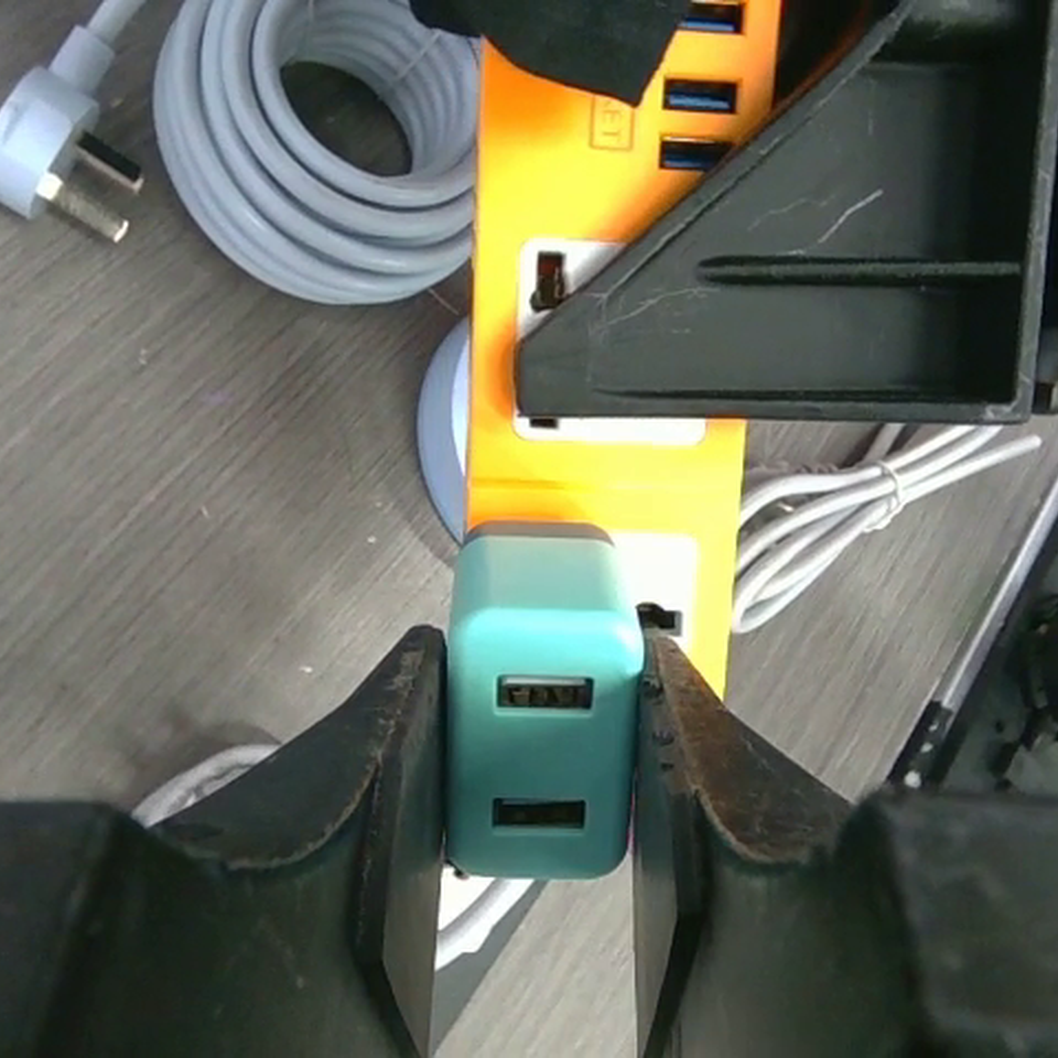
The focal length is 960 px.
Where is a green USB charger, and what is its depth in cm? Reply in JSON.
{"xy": [543, 616], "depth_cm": 12.1}
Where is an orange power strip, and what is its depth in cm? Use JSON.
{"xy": [596, 164], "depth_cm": 15.3}
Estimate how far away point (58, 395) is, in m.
0.263
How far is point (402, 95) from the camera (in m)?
0.301
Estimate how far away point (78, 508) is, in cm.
26.3
